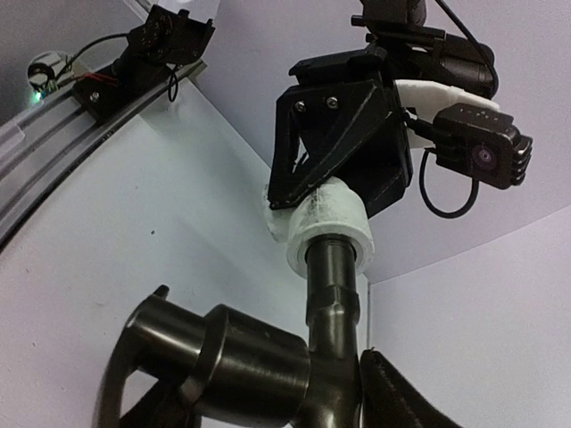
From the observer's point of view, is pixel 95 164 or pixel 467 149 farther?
pixel 95 164

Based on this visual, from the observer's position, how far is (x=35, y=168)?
253mm

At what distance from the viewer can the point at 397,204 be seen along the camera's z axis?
2.254 feet

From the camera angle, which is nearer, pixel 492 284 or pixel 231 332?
pixel 231 332

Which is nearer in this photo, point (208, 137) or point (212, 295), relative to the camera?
point (212, 295)

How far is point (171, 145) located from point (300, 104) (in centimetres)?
33.5

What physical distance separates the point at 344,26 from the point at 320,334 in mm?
529

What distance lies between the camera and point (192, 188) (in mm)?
450

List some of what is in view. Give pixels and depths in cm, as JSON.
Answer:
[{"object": "faucet", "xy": [333, 299], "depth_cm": 10.2}, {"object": "fitting", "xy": [333, 225], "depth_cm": 11.9}]

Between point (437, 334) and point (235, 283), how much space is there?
53.1 centimetres

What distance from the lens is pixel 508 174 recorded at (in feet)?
0.413

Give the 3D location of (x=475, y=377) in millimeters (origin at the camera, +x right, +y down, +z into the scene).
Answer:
(426, 355, 510)

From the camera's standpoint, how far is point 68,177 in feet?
0.964

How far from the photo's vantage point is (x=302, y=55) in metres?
0.509

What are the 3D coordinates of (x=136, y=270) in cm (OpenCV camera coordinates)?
(-16.4, 6.5, 32.6)

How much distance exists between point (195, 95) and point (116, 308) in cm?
41.9

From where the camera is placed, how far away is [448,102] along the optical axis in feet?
0.503

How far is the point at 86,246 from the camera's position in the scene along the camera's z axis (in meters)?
0.287
